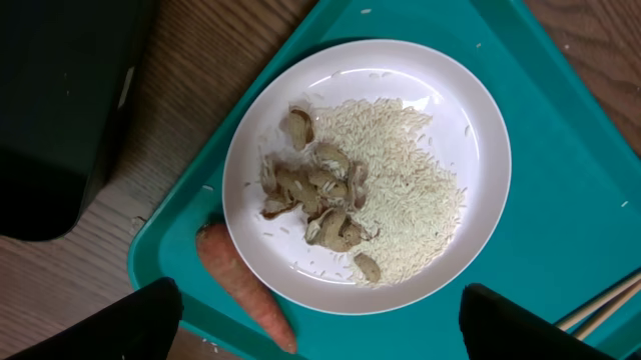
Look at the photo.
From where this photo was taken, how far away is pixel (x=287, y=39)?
Depth: 0.175 meters.
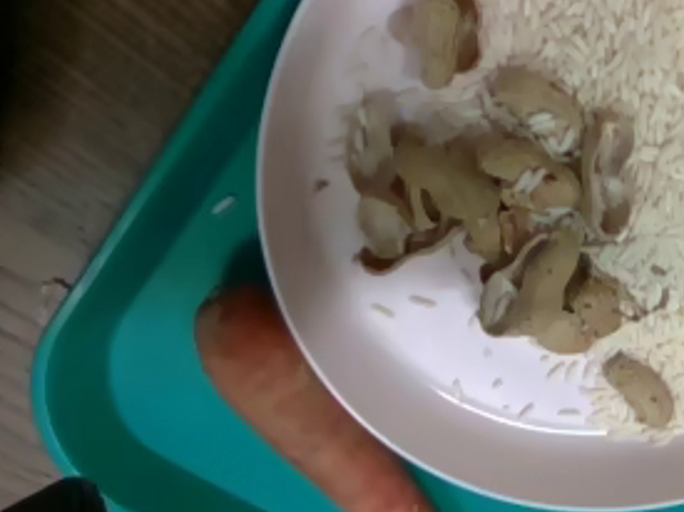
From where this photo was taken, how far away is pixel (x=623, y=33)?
Depth: 0.181 meters.
